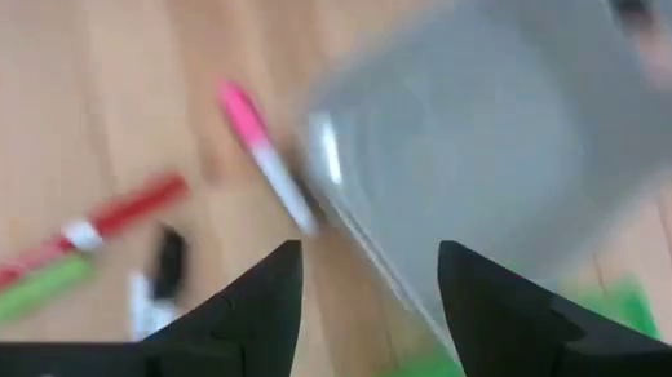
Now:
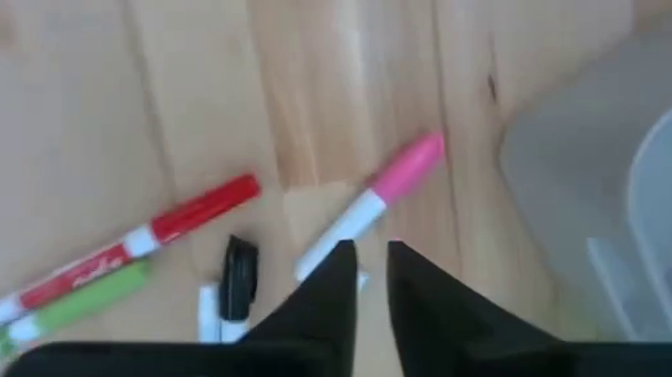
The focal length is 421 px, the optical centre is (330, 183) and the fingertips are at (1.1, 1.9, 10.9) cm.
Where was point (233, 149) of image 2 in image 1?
[163, 151]
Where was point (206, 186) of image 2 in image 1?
[140, 182]
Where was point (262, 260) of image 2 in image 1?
[189, 253]
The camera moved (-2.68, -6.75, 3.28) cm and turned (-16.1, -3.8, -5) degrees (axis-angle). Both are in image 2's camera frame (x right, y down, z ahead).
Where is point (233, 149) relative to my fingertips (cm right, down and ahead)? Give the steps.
Same point in image 1: (163, 151)
Lens distortion: small
With the camera's turn undone = (163, 151) rotated by (16.1, 3.8, 5) degrees = (193, 14)
Parallax in y = 14 - 149 = -135 px
Pixels from centre = 14 - 183 = -169 px
Depth = (focal length × move down - pixels from centre × move ahead) / parallax = (421 × (-6.75) - (-169) × 3.28) / (-135) = (-2841.75 - (-554.32)) / (-135) = -2287.43 / (-135) = 16.9 cm
Right of the camera = (x - centre x) × depth / focal length = (233 - 330) × 16.9 / 421 = -3.9 cm
Down from the camera = (y - centre y) × depth / focal length = (149 - 183) × 16.9 / 421 = -1.4 cm
Offset = (right, down, depth) - fingertips = (-3.9, -1.4, 16.9) - (1.1, 1.9, 10.9) = (-5.0, -3.3, 6.0) cm
Between the fingers? no
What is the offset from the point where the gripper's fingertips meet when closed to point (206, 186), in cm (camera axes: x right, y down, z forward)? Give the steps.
Same point in image 1: (140, 182)
Lens distortion: small
With the camera's turn undone = (140, 182) rotated by (16.1, 3.8, 5) degrees = (171, 46)
Parallax in y = 46 - 186 = -140 px
Pixels from centre = 46 - 183 = -137 px
Depth = (focal length × move down - pixels from centre × move ahead) / parallax = (421 × (-6.75) - (-137) × 3.28) / (-140) = (-2841.75 - (-449.36)) / (-140) = -2392.39 / (-140) = 17.1 cm
Right of the camera = (x - centre x) × depth / focal length = (206 - 330) × 17.1 / 421 = -5.0 cm
Down from the camera = (y - centre y) × depth / focal length = (186 - 183) × 17.1 / 421 = 0.1 cm
Offset = (right, down, depth) - fingertips = (-5.0, 0.1, 17.1) - (1.1, 1.9, 10.9) = (-6.1, -1.8, 6.2) cm
Between the fingers? no
